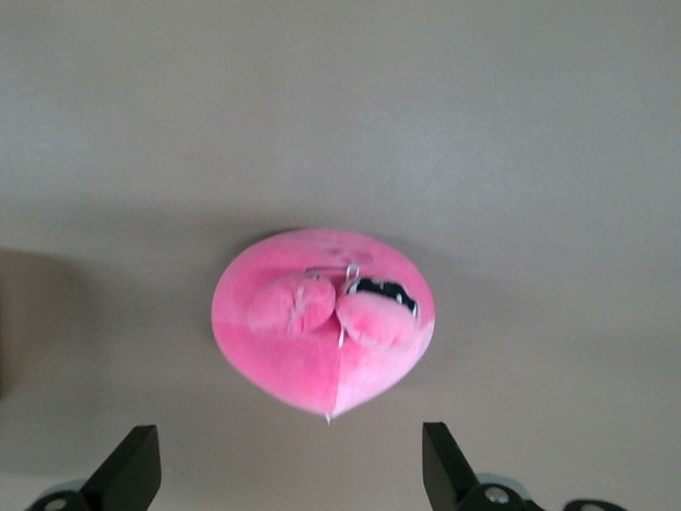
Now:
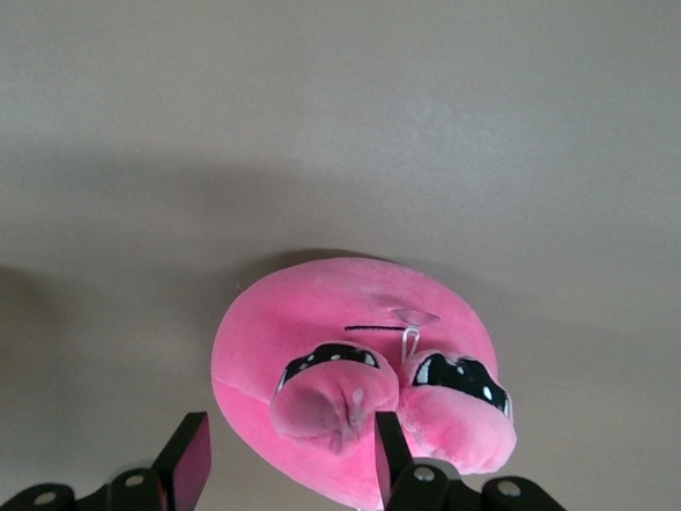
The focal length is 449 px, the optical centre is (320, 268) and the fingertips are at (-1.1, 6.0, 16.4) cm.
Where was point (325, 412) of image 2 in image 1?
[281, 307]
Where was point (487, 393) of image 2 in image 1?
[399, 298]
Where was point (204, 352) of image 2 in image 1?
[207, 310]
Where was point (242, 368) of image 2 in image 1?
[232, 306]
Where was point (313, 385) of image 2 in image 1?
[273, 290]
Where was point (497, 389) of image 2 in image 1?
[408, 298]
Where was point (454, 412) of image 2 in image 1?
[371, 305]
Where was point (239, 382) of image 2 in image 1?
[231, 316]
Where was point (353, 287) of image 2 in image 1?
[313, 244]
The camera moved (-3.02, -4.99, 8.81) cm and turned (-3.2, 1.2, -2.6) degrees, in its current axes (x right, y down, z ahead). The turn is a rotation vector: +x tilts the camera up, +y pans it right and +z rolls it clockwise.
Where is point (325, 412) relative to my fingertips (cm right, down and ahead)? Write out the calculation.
Same point in image 1: (281, 307)
Lens distortion: small
With the camera's turn undone = (281, 307) rotated by (3.2, -1.2, 2.6) degrees = (270, 280)
Parallax in y = 280 - 412 = -132 px
Pixels from centre = 280 - 268 = 12 px
Depth = (focal length * move down - pixels from centre * move ahead) / parallax = (449 * (-4.99) - 12 * 8.81) / (-132) = (-2240.51 - 105.72) / (-132) = -2346.23 / (-132) = 17.8 cm
Right of the camera = (x - centre x) * depth / focal length = (325 - 320) * 17.8 / 449 = 0.2 cm
Down from the camera = (y - centre y) * depth / focal length = (412 - 268) * 17.8 / 449 = 5.7 cm
From the fingertips = (right, down, depth) - fingertips = (0.2, 5.7, 17.8) - (-1.1, 6.0, 16.4) = (1.3, -0.3, 1.4) cm
Would closing now pinch that exact spot? maybe
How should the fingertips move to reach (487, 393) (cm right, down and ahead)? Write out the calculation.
Same point in image 1: (399, 298)
Lens distortion: small
With the camera's turn undone = (399, 298) rotated by (3.2, -1.2, 2.6) degrees = (388, 276)
Parallax in y = 276 - 393 = -117 px
Pixels from centre = 276 - 268 = 8 px
Depth = (focal length * move down - pixels from centre * move ahead) / parallax = (449 * (-4.99) - 8 * 8.81) / (-117) = (-2240.51 - 70.48) / (-117) = -2310.99 / (-117) = 19.8 cm
Right of the camera = (x - centre x) * depth / focal length = (487 - 320) * 19.8 / 449 = 7.4 cm
Down from the camera = (y - centre y) * depth / focal length = (393 - 268) * 19.8 / 449 = 5.5 cm
From the fingertips = (right, down, depth) - fingertips = (7.4, 5.5, 19.8) - (-1.1, 6.0, 16.4) = (8.5, -0.5, 3.4) cm
Would closing now pinch that exact spot? no
